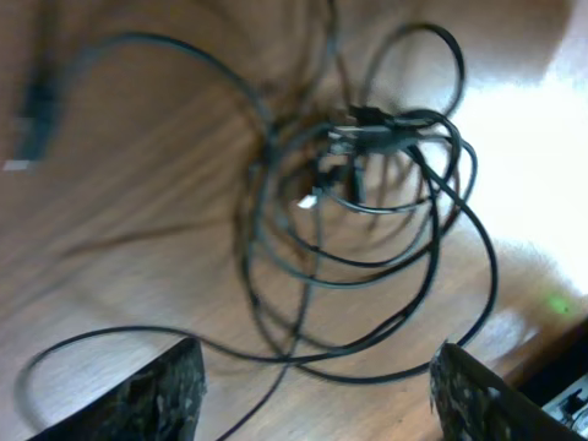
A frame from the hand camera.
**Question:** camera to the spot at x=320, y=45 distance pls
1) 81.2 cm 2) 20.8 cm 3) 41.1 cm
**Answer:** 2

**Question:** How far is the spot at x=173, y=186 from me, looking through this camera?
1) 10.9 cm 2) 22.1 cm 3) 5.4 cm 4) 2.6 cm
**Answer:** 2

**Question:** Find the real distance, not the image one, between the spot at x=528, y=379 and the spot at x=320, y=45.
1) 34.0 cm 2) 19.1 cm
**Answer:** 1

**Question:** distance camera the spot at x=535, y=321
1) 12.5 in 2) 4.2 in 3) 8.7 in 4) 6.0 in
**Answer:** 1

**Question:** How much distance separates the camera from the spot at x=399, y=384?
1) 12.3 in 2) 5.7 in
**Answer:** 1

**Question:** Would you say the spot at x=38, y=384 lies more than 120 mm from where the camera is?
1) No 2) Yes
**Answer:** 2

